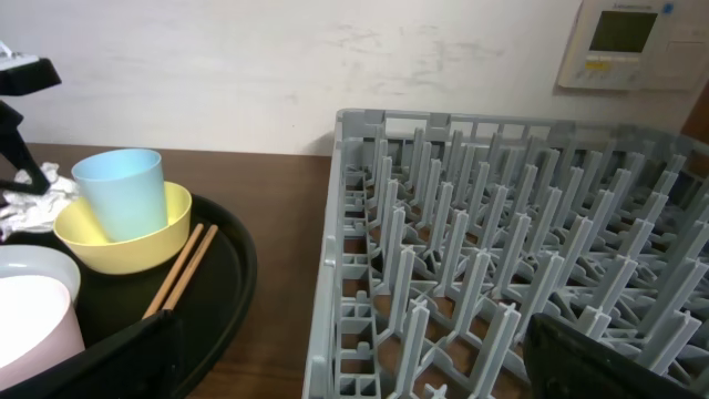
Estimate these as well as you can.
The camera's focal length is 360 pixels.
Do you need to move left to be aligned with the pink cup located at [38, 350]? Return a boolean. True
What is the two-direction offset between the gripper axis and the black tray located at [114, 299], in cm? 21.3 to the left and 14.4 down
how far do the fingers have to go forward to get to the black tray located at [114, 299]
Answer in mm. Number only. 179
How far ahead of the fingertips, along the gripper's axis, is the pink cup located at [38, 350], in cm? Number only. 6.2
